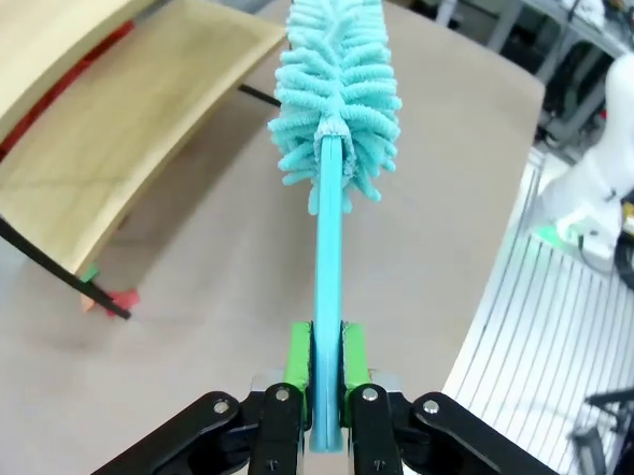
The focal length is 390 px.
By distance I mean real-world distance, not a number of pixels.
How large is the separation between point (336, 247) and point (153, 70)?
39.7 cm

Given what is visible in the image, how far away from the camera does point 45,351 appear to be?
0.42 meters

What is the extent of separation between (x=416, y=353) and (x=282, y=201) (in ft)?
0.89

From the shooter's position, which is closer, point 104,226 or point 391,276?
point 104,226

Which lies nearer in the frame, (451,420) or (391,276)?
(451,420)

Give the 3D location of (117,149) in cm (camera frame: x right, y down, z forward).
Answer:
(-21.0, -9.2, 36.9)

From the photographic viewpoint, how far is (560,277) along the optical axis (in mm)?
682

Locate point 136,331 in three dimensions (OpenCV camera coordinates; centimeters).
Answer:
(-23.0, 12.0, 45.3)

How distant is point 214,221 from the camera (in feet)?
1.71

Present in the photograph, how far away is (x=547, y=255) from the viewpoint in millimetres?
696

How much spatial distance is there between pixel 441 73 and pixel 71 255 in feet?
2.22

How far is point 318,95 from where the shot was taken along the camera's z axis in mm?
174

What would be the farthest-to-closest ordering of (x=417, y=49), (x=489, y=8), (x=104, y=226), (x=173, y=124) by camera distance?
(x=489, y=8), (x=417, y=49), (x=173, y=124), (x=104, y=226)

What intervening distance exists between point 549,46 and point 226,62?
2214 millimetres

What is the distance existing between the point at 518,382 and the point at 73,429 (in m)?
0.70

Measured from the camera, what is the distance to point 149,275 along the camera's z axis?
48.3 cm

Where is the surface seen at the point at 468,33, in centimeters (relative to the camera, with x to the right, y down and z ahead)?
(93.9, -127.1, 208.3)

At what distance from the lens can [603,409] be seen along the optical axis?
493mm

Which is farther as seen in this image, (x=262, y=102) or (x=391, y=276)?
(x=262, y=102)

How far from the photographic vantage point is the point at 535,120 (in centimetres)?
65.7

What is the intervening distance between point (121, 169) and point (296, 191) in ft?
0.83

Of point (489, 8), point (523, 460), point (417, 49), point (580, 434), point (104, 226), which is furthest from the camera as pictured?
point (489, 8)

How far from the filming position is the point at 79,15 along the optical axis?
0.679ft
